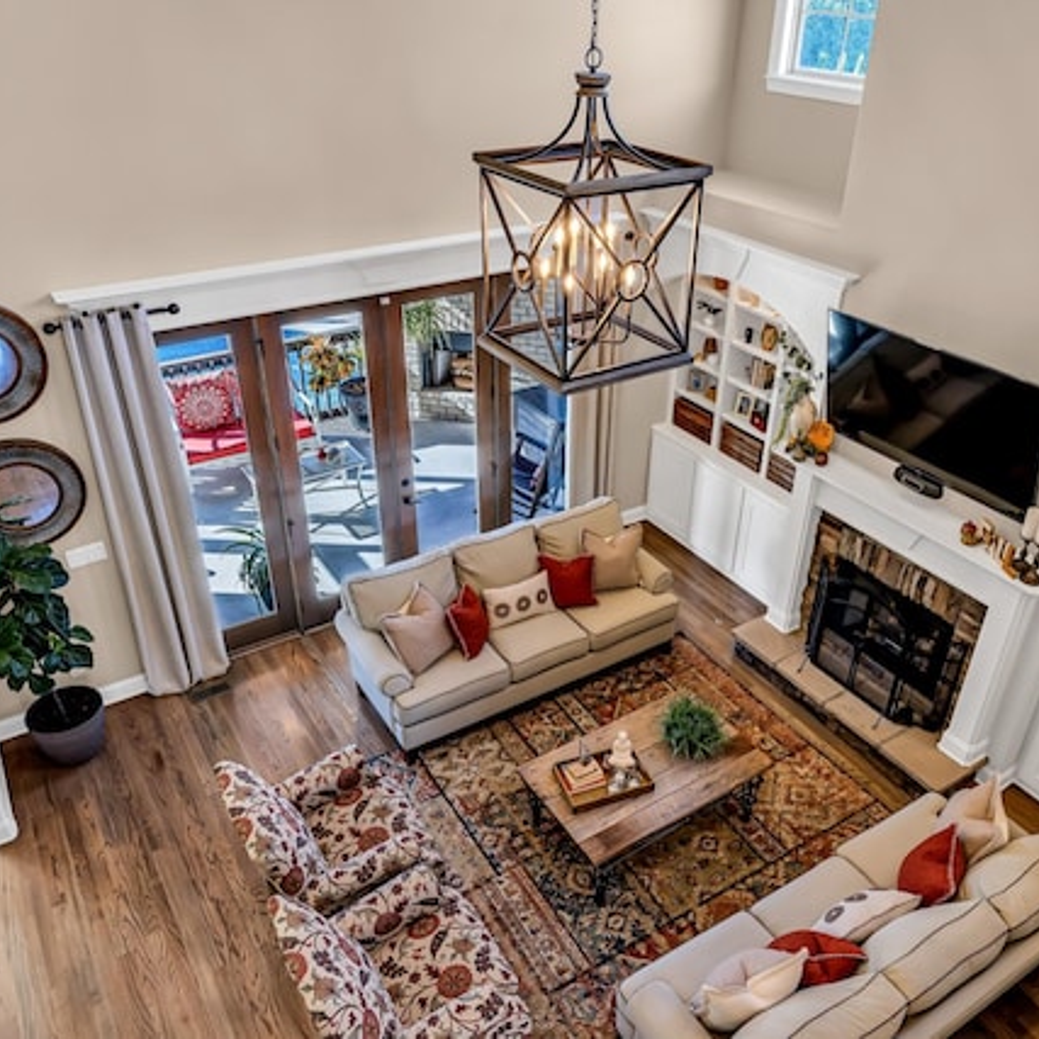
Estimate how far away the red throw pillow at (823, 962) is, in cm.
385.9
